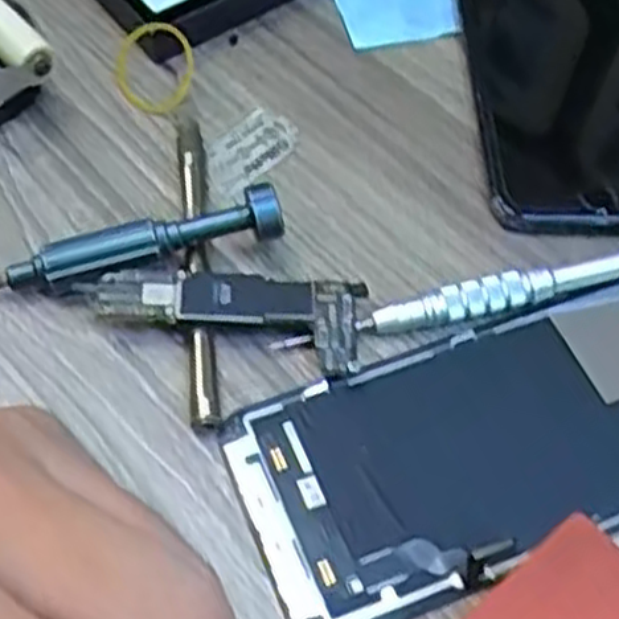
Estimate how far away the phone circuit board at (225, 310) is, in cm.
27.7
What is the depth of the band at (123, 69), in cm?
33.6
